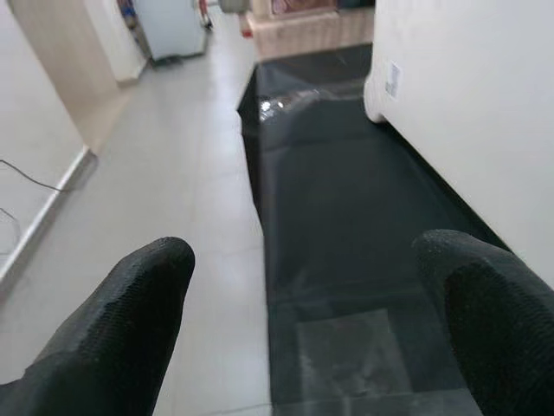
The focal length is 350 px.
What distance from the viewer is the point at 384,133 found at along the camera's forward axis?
0.400m

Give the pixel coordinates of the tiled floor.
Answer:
(172,172)

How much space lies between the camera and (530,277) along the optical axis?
0.224 feet

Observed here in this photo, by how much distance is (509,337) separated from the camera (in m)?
0.065

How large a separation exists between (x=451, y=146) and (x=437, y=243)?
0.221m

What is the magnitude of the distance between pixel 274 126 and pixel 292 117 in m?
0.030

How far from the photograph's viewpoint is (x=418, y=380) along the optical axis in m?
0.190

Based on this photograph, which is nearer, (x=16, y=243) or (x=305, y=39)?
(x=305, y=39)

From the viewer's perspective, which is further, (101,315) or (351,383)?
(351,383)

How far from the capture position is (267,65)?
65.0cm

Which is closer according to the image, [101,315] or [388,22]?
[101,315]

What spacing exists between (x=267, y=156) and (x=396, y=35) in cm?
17.7

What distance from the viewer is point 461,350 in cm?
7.9

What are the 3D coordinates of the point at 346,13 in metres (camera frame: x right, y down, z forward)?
(0.181, -0.523, 0.946)

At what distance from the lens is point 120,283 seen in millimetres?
73

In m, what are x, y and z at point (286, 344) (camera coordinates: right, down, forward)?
(0.004, 0.084, 0.217)

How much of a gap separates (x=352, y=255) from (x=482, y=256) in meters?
0.192

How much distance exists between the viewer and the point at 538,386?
58 millimetres
